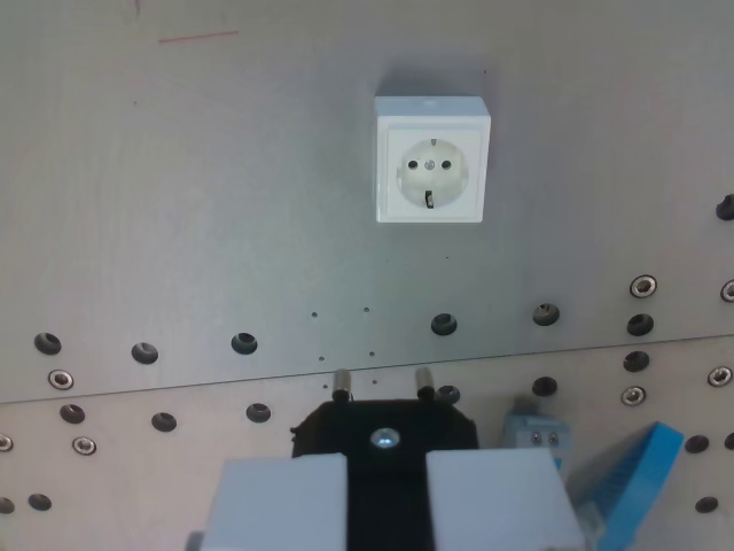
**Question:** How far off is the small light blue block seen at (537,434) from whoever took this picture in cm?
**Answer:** 49.1

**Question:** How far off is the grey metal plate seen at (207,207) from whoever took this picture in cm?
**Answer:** 44.3

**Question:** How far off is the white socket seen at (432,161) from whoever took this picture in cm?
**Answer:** 39.4

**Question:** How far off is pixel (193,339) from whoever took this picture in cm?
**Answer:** 48.8

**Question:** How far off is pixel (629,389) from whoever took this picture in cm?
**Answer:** 50.7

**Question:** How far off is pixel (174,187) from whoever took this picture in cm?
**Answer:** 43.7

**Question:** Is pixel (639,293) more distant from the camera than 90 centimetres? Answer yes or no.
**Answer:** no

